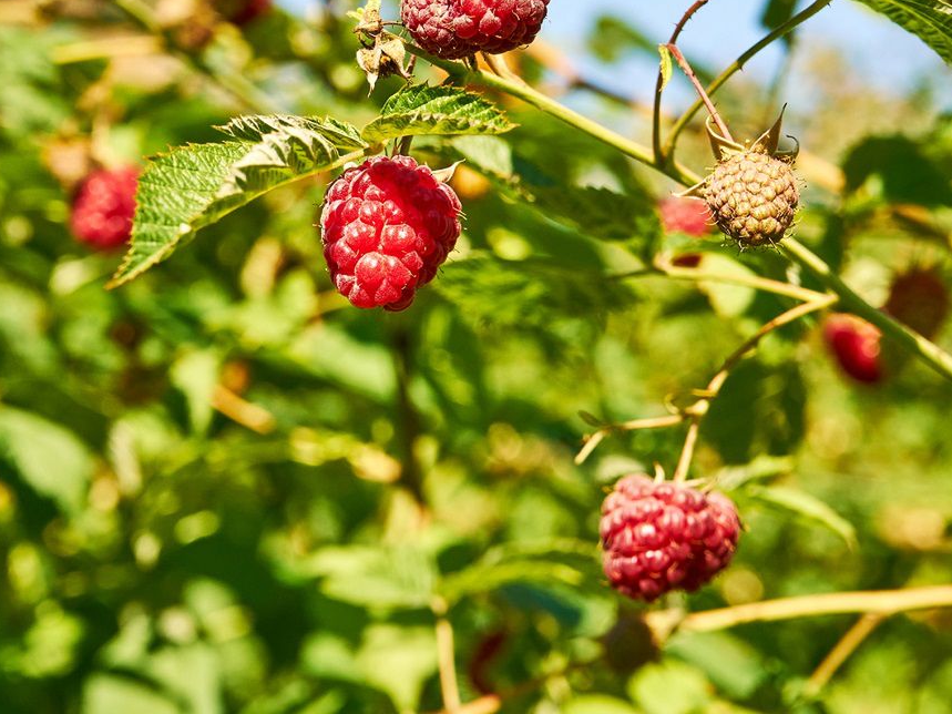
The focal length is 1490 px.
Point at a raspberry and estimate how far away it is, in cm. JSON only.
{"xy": [387, 231], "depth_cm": 19.1}
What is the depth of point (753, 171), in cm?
18.7
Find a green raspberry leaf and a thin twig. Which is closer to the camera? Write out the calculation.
Green raspberry leaf: at (224, 179), depth ≈ 17.3 cm
Thin twig: at (889, 600), depth ≈ 28.2 cm
Compare the depths: 17.3 < 28.2
Closer to the camera: green raspberry leaf
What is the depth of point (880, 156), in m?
0.306
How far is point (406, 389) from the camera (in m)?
0.356
